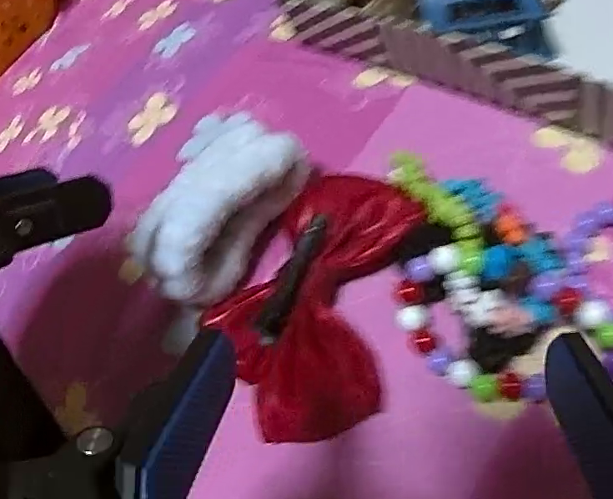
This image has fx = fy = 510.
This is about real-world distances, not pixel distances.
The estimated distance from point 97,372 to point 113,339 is 0.018 m.
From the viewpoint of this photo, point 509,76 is 0.195 m away.
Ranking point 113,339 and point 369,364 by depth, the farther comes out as point 113,339.
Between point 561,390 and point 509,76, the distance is 0.147 m.
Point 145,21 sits 0.406 m from the camera.
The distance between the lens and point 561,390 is 0.097 m.
